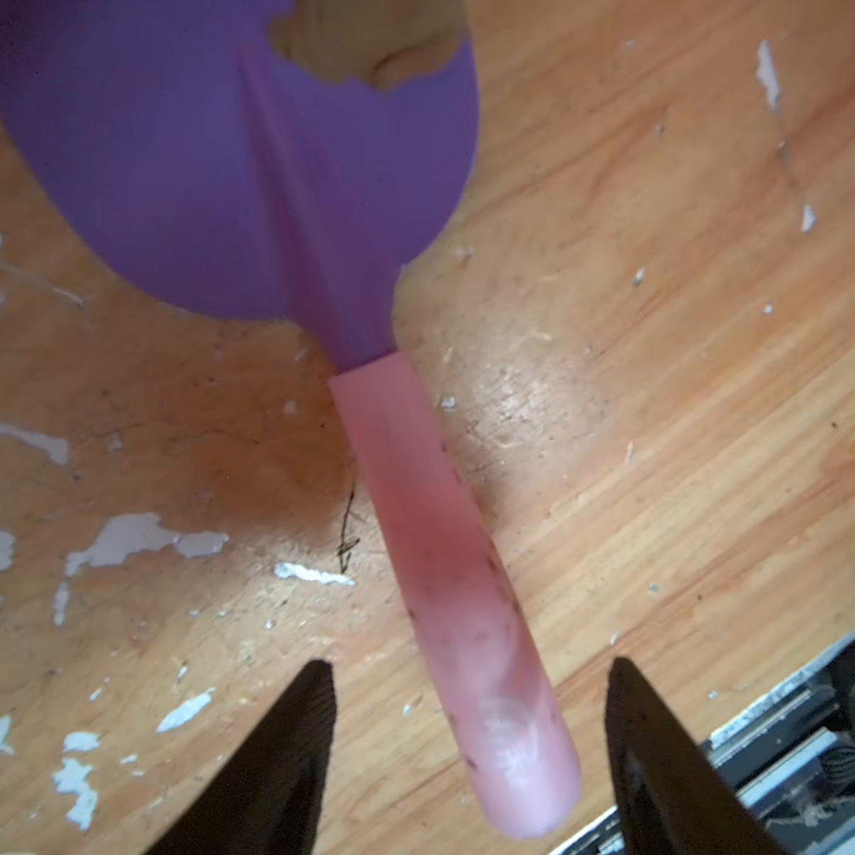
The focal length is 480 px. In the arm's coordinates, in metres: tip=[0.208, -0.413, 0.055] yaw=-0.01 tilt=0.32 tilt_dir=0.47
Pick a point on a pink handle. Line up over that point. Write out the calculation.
Pink handle: at (489, 678)
Spot straight below the gripper: (462, 684)
Error right in the picture ≈ 0.005 m
Error up in the picture ≈ 0.002 m
Picture right, in the arm's axes = (cos(yaw), sin(yaw)) = (cos(-0.01), sin(-0.01)) = (1.000, -0.010)
Picture up, in the arm's axes = (-sin(yaw), cos(yaw)) = (0.010, 1.000)
Move = error right × picture right + error up × picture up = 0.005 × (1.000, -0.010) + 0.002 × (0.010, 1.000) = (0.005, 0.002) m
Target = tip + move = (0.208, -0.413) + (0.005, 0.002) = (0.213, -0.411) m
Length of the move = √(0.005² + 0.002²) = 0.005 m
Lined up before the move (within 0.02 m)? 0.005 < 0.02, so yes
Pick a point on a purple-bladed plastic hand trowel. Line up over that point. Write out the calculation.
Purple-bladed plastic hand trowel: at (257, 188)
Spot straight below the gripper: (462, 684)
Error right in the picture ≈ -0.030 m
Error up in the picture ≈ 0.087 m
Picture right, in the arm's axes = (cos(yaw), sin(yaw)) = (cos(-0.01), sin(-0.01)) = (1.000, -0.010)
Picture up, in the arm's axes = (-sin(yaw), cos(yaw)) = (0.010, 1.000)
Move = error right × picture right + error up × picture up = -0.030 × (1.000, -0.010) + 0.087 × (0.010, 1.000) = (-0.029, 0.087) m
Target = tip + move = (0.208, -0.413) + (-0.029, 0.087) = (0.179, -0.326) m
Length of the move = √((-0.029)² + 0.087²) = 0.092 m
Lined up before the move (within 0.02 m)? 0.092 ≥ 0.02, so no
